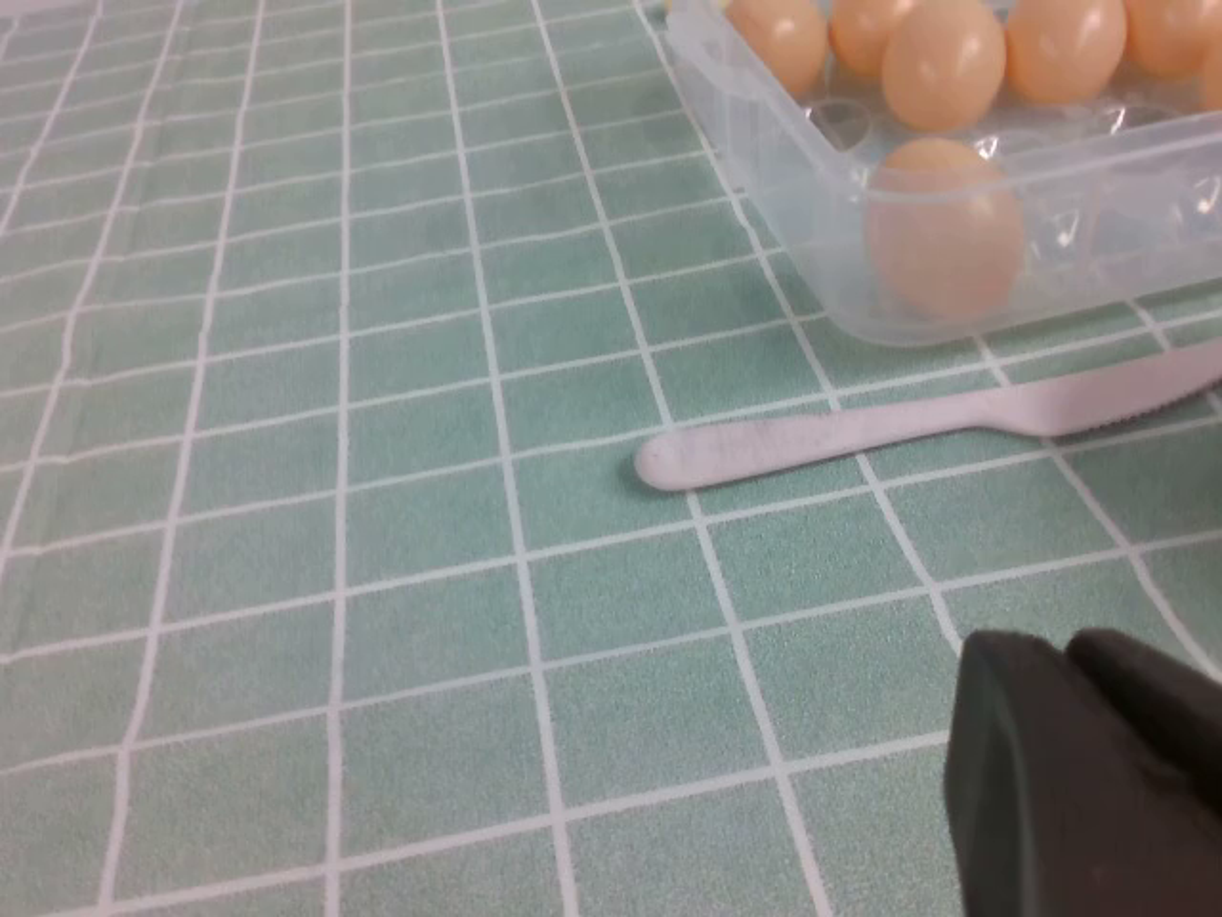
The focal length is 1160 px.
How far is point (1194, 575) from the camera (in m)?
0.27
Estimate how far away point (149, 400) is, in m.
0.38
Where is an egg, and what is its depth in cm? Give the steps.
Position in the image: (948, 256)
Edge pixels: (865, 229), (1022, 229)
Apparent size = 1022 - 865 = 157 px
Real size ≈ 4.1 cm
Depth = focal length × real size / apparent size = 1160 × 4.1 / 157 = 30.3 cm
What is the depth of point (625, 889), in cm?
22.9
